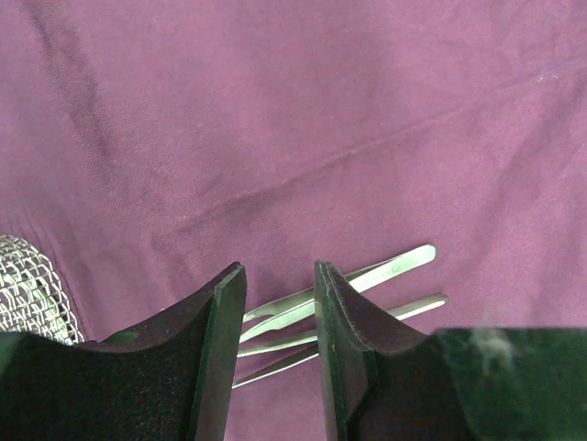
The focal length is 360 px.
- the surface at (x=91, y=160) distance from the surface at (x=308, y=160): 10 cm
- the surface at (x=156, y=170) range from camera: 17 cm
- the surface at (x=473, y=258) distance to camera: 17 cm
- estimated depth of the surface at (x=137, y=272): 17 cm
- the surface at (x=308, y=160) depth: 17 cm
